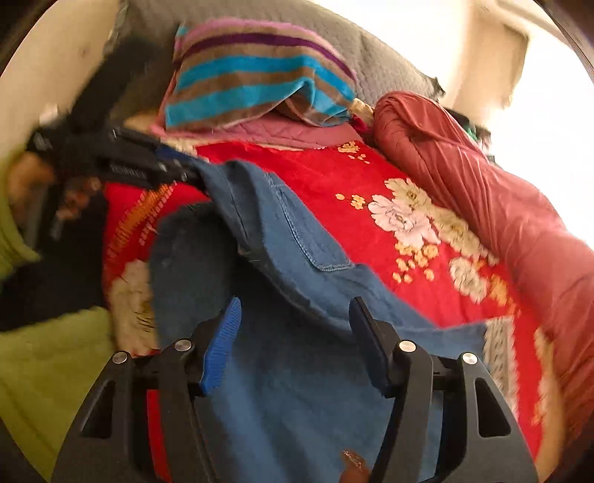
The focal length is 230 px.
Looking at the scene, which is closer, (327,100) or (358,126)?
(327,100)

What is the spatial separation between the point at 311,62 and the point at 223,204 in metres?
0.533

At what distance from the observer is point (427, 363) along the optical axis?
6.2cm

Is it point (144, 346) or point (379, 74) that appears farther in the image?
point (379, 74)

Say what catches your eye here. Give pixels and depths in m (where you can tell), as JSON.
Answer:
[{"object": "pants", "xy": [297, 372], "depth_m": 0.160}, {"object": "green sleeve", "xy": [44, 372]}]

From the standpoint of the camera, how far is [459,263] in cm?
36.1

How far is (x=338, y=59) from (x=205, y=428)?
2.791ft

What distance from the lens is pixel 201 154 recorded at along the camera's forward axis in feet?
1.312

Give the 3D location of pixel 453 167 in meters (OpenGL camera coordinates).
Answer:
(0.456, 0.223, -0.514)

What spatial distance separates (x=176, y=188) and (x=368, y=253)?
11.25 inches

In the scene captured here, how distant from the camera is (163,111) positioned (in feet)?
1.361

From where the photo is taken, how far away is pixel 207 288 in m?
0.169

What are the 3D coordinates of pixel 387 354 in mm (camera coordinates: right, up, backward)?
(34, -40, -71)

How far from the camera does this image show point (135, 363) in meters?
0.062

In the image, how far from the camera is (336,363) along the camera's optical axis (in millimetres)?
172

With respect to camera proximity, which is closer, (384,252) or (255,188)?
(255,188)

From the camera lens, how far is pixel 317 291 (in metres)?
0.168

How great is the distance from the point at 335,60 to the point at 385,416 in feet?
2.662
